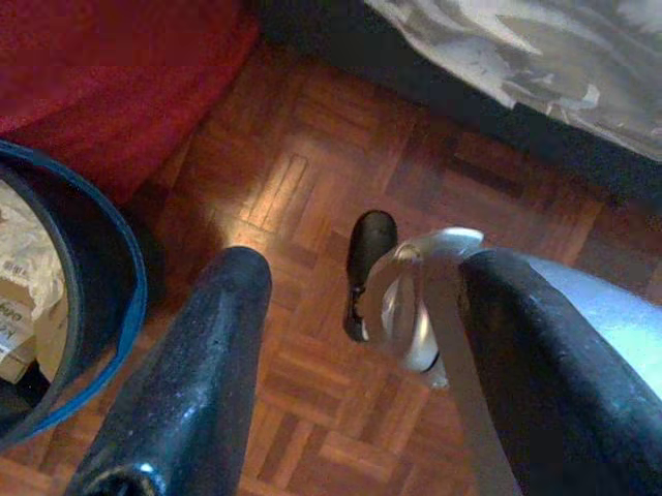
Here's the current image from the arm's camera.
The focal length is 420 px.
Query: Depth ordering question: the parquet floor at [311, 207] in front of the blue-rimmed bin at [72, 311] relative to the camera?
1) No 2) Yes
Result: 1)
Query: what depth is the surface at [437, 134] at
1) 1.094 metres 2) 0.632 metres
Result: 2)
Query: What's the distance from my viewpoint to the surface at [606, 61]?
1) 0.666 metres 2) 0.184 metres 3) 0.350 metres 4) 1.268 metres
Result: 3)
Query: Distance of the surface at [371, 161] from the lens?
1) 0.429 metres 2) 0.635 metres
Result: 2)
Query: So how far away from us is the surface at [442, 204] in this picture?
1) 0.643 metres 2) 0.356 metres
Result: 1)
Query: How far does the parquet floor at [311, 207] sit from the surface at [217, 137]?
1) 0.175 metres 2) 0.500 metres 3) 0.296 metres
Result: 1)
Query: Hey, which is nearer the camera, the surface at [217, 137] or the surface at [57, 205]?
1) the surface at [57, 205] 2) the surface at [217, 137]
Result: 1)
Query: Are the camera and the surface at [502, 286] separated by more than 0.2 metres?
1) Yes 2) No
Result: 2)
